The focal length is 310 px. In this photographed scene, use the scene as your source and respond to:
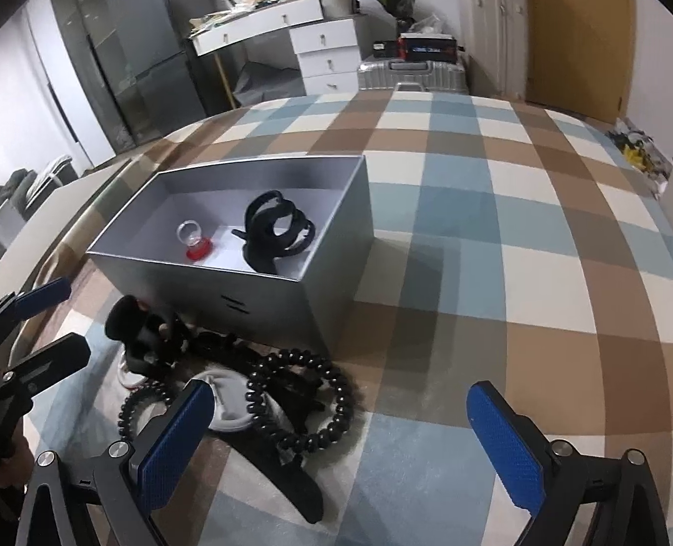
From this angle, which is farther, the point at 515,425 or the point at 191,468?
the point at 191,468

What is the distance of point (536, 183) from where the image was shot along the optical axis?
22.9 cm

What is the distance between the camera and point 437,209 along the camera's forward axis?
0.221 metres

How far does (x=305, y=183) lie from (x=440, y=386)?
0.144m

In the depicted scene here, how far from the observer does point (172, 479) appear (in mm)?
63

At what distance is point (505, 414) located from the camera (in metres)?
0.077

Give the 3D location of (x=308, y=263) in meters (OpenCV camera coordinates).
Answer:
(-0.011, -0.003, 0.114)

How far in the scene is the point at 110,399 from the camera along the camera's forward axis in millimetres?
157

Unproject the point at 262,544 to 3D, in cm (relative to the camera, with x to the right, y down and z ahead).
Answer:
(-3.5, 12.3, 9.4)

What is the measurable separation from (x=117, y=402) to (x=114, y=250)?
0.367 ft

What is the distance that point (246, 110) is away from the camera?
1.612 feet

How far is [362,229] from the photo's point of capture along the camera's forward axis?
0.588 ft

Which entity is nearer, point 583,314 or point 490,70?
point 583,314

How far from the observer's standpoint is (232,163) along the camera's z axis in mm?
192

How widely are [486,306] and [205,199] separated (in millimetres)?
215

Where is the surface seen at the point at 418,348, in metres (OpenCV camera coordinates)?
(0.043, 0.039, 0.151)

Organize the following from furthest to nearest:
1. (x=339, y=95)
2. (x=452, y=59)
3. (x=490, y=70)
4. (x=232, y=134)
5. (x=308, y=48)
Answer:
1. (x=308, y=48)
2. (x=490, y=70)
3. (x=452, y=59)
4. (x=339, y=95)
5. (x=232, y=134)

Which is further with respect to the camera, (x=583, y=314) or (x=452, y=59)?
(x=452, y=59)

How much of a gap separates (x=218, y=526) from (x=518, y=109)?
1.853 ft

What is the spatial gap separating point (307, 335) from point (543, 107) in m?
2.155

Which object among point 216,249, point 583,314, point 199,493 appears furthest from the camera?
point 216,249

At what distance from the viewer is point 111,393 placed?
15.9 centimetres

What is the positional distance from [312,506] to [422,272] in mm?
143
